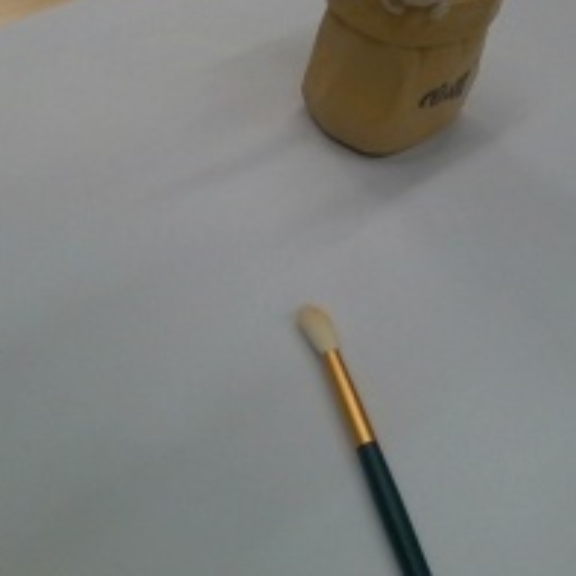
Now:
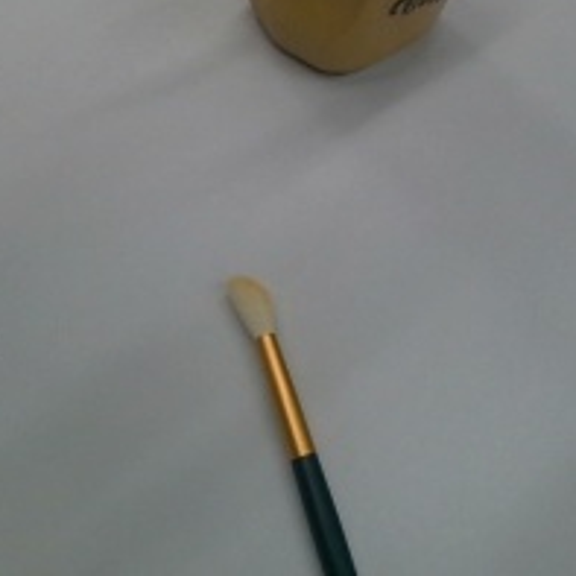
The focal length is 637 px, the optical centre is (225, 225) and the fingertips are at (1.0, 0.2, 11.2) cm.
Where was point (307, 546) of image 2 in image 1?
[374, 521]
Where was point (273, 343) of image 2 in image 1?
[337, 357]
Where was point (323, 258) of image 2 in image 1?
[374, 294]
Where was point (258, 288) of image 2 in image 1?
[323, 314]
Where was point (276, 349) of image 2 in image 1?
[340, 361]
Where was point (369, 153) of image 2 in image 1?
[410, 214]
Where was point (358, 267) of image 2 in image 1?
[404, 301]
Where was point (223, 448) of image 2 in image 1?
[298, 441]
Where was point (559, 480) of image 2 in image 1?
out of view
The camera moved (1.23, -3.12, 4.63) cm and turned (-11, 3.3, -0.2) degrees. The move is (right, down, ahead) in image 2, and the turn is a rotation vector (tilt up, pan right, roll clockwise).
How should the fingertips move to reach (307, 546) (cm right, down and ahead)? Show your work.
Same point in image 1: (374, 521)
Lens distortion: small
Corrected for the turn = (374, 521) rotated by (11, -3.3, 0.2) degrees = (327, 381)
Parallax in y = 381 − 546 = -165 px
Pixels from centre = 381 − 225 = 156 px
Depth = (focal length × move down − pixels from centre × move ahead) ÷ parallax = (637 × (-3.12) − 156 × 4.63) ÷ (-165) = (-1987.44 − 722.28) ÷ (-165) = -2709.72 ÷ (-165) = 16.4 cm
Right of the camera = (x − centre x) × depth ÷ focal length = (307 − 225) × 16.4 ÷ 637 = 2.1 cm
Down from the camera = (y − centre y) × depth ÷ focal length = (546 − 225) × 16.4 ÷ 637 = 8.3 cm
Offset = (right, down, depth) − fingertips = (2.1, 8.3, 16.4) − (1.0, 0.2, 11.2) = (1.1, 8.1, 5.2) cm
Between the fingers? no
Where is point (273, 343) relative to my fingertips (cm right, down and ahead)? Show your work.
Same point in image 1: (337, 357)
Lens distortion: small
Corrected for the turn = (337, 357) rotated by (11, -3.3, 0.2) degrees = (297, 233)
Parallax in y = 233 − 343 = -110 px
Pixels from centre = 233 − 225 = 8 px
Depth = (focal length × move down − pixels from centre × move ahead) ÷ parallax = (637 × (-3.12) − 8 × 4.63) ÷ (-110) = (-1987.44 − 37.04) ÷ (-110) = -2024.48 ÷ (-110) = 18.4 cm
Right of the camera = (x − centre x) × depth ÷ focal length = (273 − 225) × 18.4 ÷ 637 = 1.4 cm
Down from the camera = (y − centre y) × depth ÷ focal length = (343 − 225) × 18.4 ÷ 637 = 3.4 cm
Offset = (right, down, depth) − fingertips = (1.4, 3.4, 18.4) − (1.0, 0.2, 11.2) = (0.4, 3.2, 7.2) cm
Between the fingers? no
